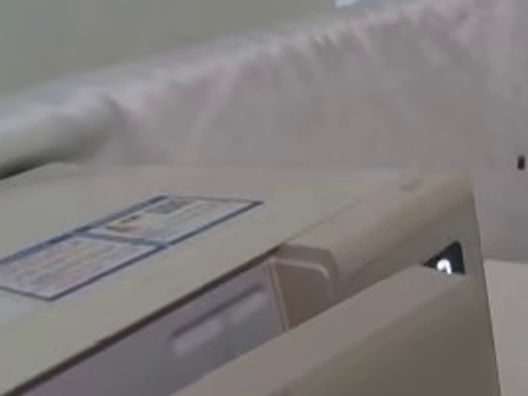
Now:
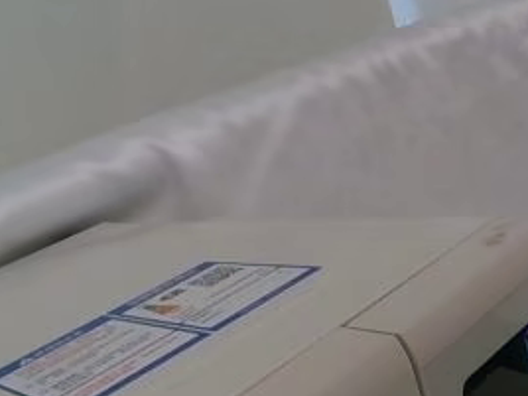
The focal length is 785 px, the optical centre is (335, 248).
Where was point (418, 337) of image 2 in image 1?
[345, 254]
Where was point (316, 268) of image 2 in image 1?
[258, 203]
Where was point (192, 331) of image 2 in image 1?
[152, 245]
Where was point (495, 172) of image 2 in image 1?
[419, 150]
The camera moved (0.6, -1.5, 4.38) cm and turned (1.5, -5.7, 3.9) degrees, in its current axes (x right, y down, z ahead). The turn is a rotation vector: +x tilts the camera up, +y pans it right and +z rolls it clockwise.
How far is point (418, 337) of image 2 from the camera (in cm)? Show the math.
In image 1: (345, 254)
Lens distortion: small
Corrected for the turn = (345, 254) rotated by (-1.5, 5.7, -3.9) degrees = (425, 271)
Shift in y = 271 - 337 = -66 px
Pixels from centre = 271 - 248 = 23 px
Depth = (focal length * move down - pixels from centre * move ahead) / shift = (785 * (-1.5) - 23 * 4.38) / (-66) = (-1177.5 - 100.74) / (-66) = -1278.24 / (-66) = 19.4 cm
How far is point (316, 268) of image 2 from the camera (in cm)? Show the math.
In image 1: (258, 203)
Lens distortion: small
Corrected for the turn = (258, 203) rotated by (-1.5, 5.7, -3.9) degrees = (334, 226)
Shift in y = 226 - 268 = -42 px
Pixels from centre = 226 - 248 = -22 px
Depth = (focal length * move down - pixels from centre * move ahead) / shift = (785 * (-1.5) - (-22) * 4.38) / (-42) = (-1177.5 - (-96.36)) / (-42) = -1081.14 / (-42) = 25.7 cm
